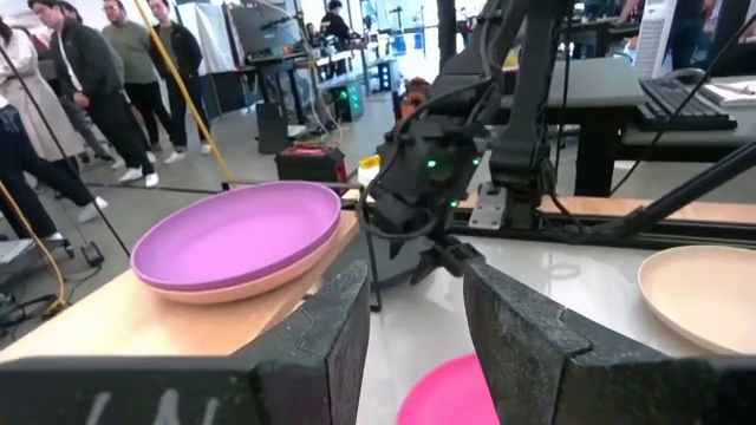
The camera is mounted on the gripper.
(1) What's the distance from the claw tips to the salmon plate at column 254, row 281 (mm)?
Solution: 211 mm.
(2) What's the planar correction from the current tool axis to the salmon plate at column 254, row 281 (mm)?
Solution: Left 106 mm, then down 90 mm.
